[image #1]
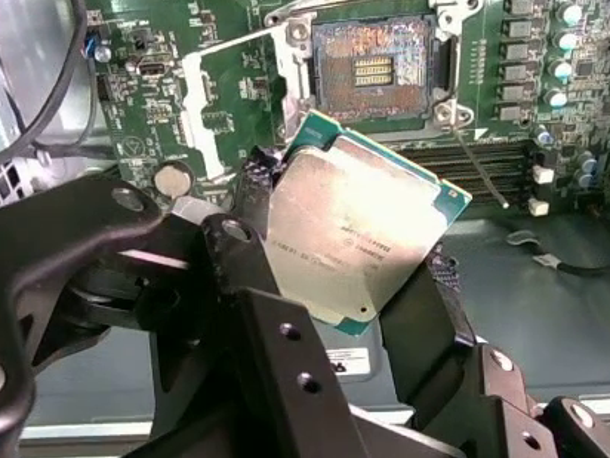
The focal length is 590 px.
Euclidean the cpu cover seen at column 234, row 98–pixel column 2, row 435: 0.266 meters
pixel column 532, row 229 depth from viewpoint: 0.334 meters
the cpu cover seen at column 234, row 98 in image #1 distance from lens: 0.309 meters
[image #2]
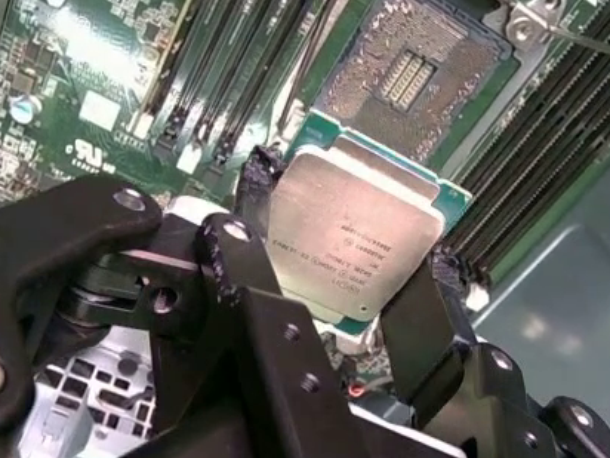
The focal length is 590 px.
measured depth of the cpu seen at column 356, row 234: 0.149 meters
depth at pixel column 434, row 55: 0.212 meters
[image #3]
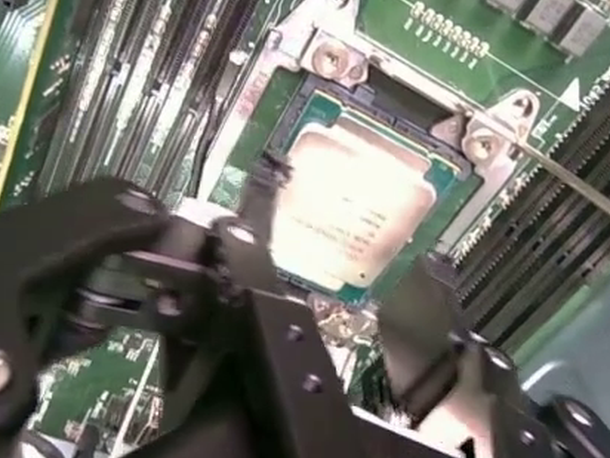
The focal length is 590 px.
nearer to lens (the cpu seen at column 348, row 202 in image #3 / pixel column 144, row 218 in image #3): Pixel column 144, row 218 in image #3
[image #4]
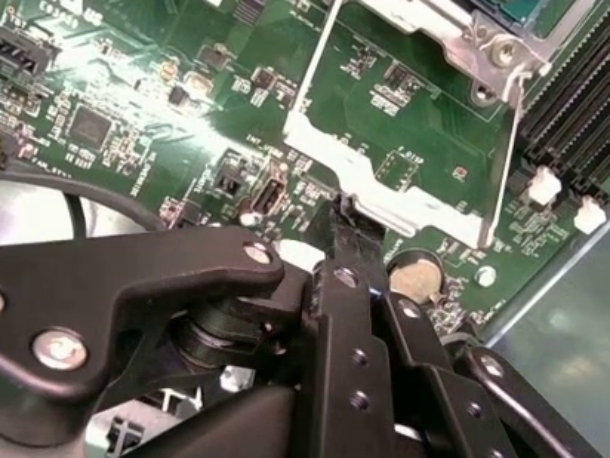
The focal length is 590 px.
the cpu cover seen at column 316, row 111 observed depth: 0.188 meters
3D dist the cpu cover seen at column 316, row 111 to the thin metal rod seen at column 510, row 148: 0.062 meters
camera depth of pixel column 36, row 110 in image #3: 0.129 meters
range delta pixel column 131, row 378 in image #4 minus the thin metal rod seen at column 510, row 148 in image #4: -0.091 meters
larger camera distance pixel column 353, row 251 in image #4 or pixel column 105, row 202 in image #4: Pixel column 105, row 202 in image #4
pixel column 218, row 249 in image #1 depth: 0.107 meters
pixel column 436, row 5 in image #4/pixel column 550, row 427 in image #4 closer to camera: Pixel column 550, row 427 in image #4
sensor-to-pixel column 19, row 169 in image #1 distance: 0.340 meters
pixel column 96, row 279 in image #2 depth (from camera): 0.100 meters
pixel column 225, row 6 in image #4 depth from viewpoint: 0.172 meters
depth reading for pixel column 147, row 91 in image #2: 0.219 meters
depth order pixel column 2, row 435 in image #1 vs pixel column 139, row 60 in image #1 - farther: Pixel column 139, row 60 in image #1
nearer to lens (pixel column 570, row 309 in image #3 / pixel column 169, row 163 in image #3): Pixel column 169, row 163 in image #3
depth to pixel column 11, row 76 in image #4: 0.179 meters
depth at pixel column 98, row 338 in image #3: 0.098 meters
